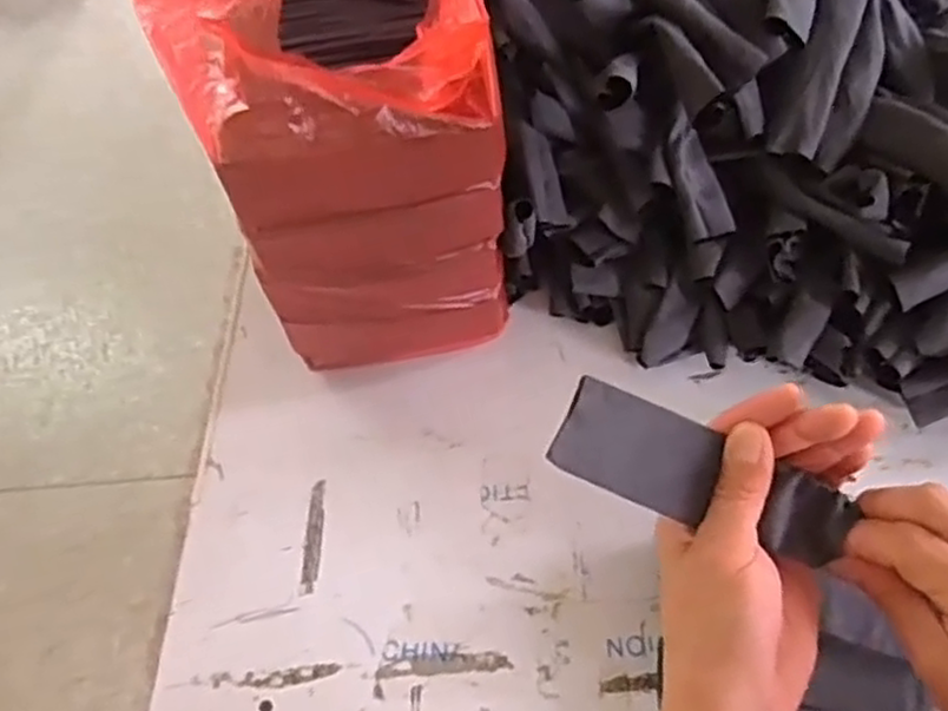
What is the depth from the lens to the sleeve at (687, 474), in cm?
36.1
